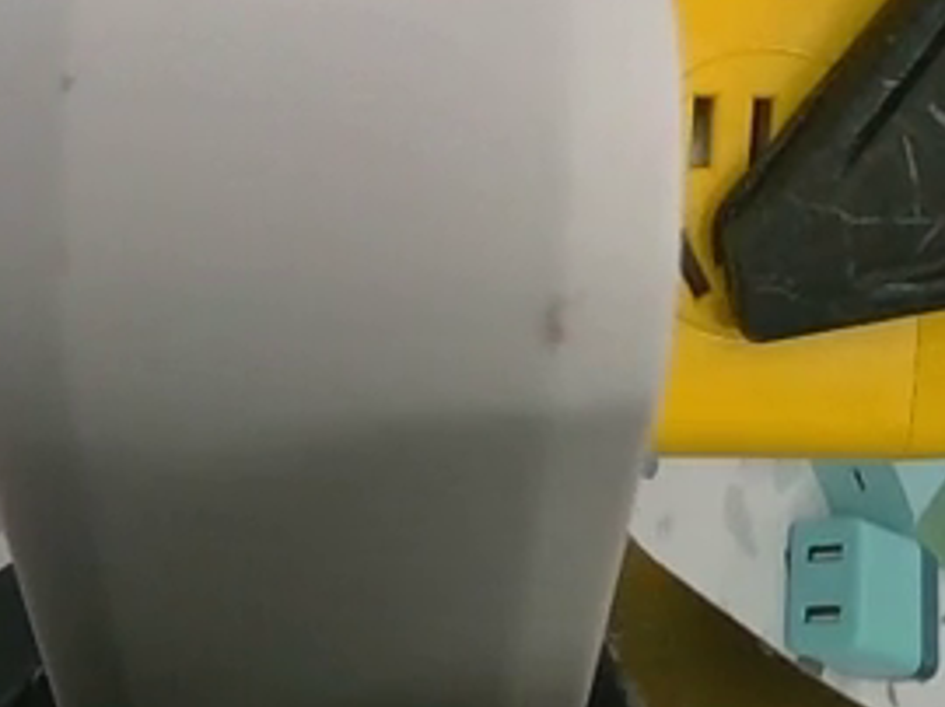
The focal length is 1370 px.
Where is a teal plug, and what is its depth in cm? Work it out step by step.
Location: (859, 579)
Opposite edges: (862, 519), (862, 673)
Size in pixels = 673 - 519 = 154 px
Physical size ~ 4.4 cm
Depth = focal length * physical size / size in pixels = 1370 * 4.4 / 154 = 39.1 cm
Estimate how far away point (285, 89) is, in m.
0.055
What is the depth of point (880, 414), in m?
0.147
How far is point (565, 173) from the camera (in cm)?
5.6
